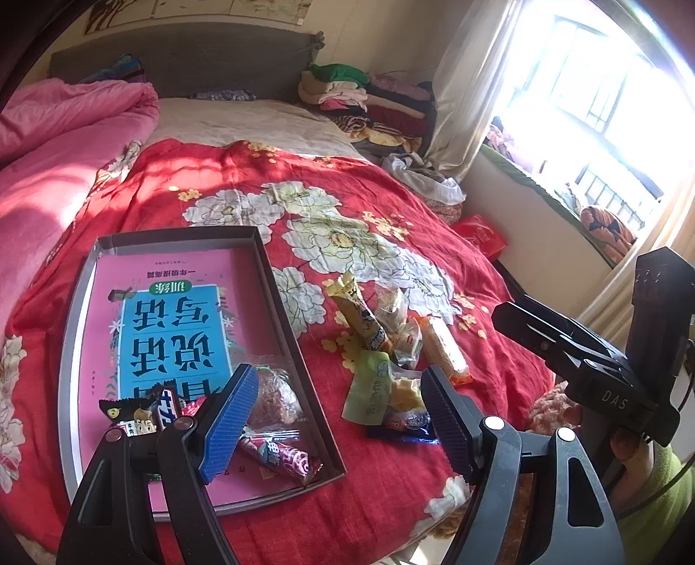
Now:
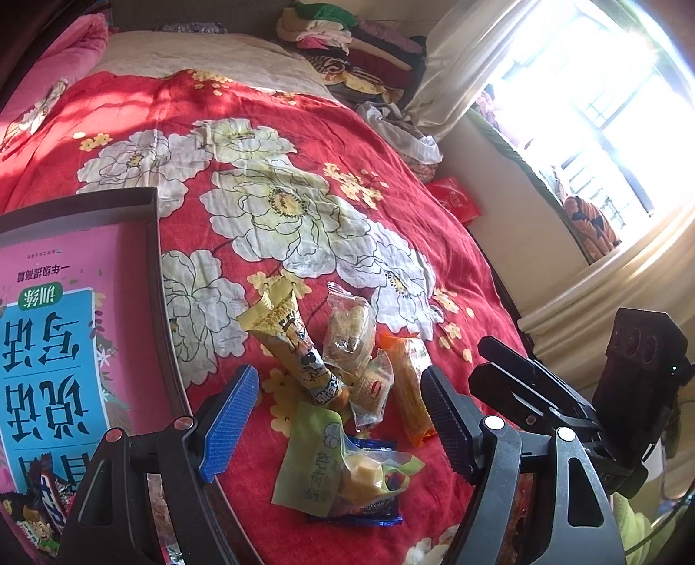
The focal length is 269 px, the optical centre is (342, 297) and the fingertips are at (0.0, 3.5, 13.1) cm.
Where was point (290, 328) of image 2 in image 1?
[355, 295]
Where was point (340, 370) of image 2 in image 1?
[386, 327]
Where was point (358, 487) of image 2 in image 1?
[402, 392]
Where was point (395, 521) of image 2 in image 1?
[433, 442]
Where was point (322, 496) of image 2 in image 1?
[377, 408]
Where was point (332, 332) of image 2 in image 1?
[379, 306]
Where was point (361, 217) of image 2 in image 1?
[393, 246]
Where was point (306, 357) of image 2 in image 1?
[364, 312]
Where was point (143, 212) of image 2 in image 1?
[247, 242]
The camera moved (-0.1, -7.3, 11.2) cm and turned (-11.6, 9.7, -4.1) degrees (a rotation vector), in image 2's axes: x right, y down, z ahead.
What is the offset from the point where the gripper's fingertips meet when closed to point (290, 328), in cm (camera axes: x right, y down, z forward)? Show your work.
Same point in image 1: (355, 295)
Lens distortion: small
With the camera's turn undone = (355, 295) rotated by (11.6, -9.7, 4.1) degrees = (311, 239)
Parallax in y = 239 - 328 = -89 px
Pixels from centre = 239 - 297 = -58 px
Depth = (focal length × move down - pixels from centre × move ahead) / parallax = (269 × (-7.3) - (-58) × 11.2) / (-89) = (-1963.7 - (-649.6)) / (-89) = -1314.1 / (-89) = 14.8 cm
Right of the camera = (x - centre x) × depth / focal length = (290 - 342) × 14.8 / 269 = -2.9 cm
Down from the camera = (y - centre y) × depth / focal length = (328 - 297) × 14.8 / 269 = 1.7 cm
From the fingertips = (right, down, depth) - fingertips = (-2.9, 1.7, 14.8) - (0.0, 3.5, 13.1) = (-2.9, -1.8, 1.7) cm
Between the fingers? no
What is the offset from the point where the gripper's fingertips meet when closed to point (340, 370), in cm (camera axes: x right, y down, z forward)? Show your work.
Same point in image 1: (386, 327)
Lens distortion: small
With the camera's turn undone = (386, 327) rotated by (11.6, -9.7, 4.1) degrees = (340, 274)
Parallax in y = 274 - 370 = -96 px
Pixels from centre = 274 - 297 = -23 px
Depth = (focal length × move down - pixels from centre × move ahead) / parallax = (269 × (-7.3) - (-23) × 11.2) / (-96) = (-1963.7 - (-257.6)) / (-96) = -1706.1 / (-96) = 17.8 cm
Right of the camera = (x - centre x) × depth / focal length = (340 - 342) × 17.8 / 269 = -0.1 cm
Down from the camera = (y - centre y) × depth / focal length = (370 - 297) × 17.8 / 269 = 4.8 cm
From the fingertips = (right, down, depth) - fingertips = (-0.1, 4.8, 17.8) - (0.0, 3.5, 13.1) = (-0.1, 1.3, 4.7) cm
Between the fingers? no
